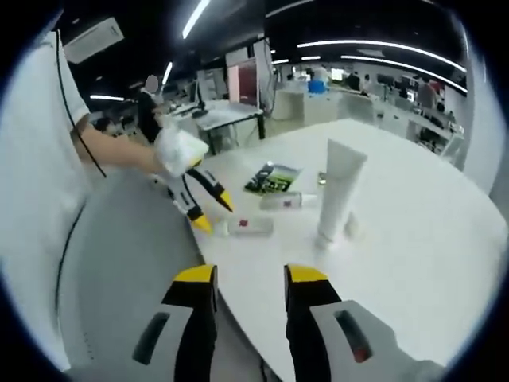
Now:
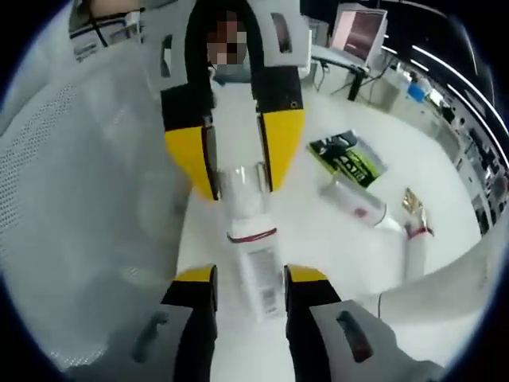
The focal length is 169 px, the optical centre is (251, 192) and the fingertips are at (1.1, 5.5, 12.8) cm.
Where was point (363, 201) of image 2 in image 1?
[287, 197]
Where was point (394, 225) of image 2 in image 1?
[314, 196]
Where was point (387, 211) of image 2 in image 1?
[303, 194]
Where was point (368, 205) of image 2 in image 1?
[291, 197]
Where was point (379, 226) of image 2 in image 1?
[303, 202]
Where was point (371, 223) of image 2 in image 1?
[296, 205]
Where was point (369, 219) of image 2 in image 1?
[294, 203]
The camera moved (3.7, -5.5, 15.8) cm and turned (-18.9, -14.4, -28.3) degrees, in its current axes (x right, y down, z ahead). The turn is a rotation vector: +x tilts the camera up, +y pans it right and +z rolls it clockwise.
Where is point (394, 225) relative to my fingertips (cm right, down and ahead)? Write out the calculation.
Same point in image 1: (314, 196)
Lens distortion: too large to triangulate
Estimated depth ≈ 15.9 cm
Right of the camera ≈ 18.9 cm
Down from the camera ≈ 4.4 cm
Offset = (right, down, depth) - fingertips = (18.9, 4.4, 15.9) - (1.1, 5.5, 12.8) = (17.8, -1.1, 3.1) cm
Between the fingers? no
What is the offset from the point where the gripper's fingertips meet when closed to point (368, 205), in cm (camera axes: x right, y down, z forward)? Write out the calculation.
Same point in image 1: (291, 197)
Lens distortion: too large to triangulate
Estimated depth ≈ 16.6 cm
Right of the camera ≈ 14.0 cm
Down from the camera ≈ 1.6 cm
Offset = (right, down, depth) - fingertips = (14.0, 1.6, 16.6) - (1.1, 5.5, 12.8) = (12.9, -3.9, 3.8) cm
Between the fingers? no
